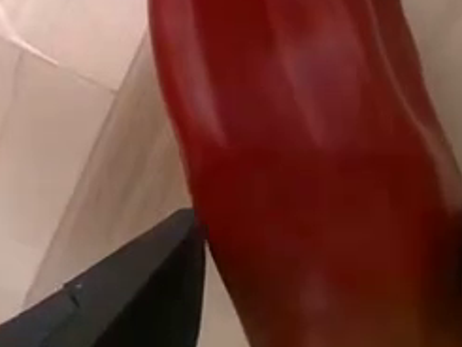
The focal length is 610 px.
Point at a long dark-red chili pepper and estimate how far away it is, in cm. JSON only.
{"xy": [308, 165], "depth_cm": 8.3}
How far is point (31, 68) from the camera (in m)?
0.11
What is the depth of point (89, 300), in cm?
7.0
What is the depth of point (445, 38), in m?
0.11
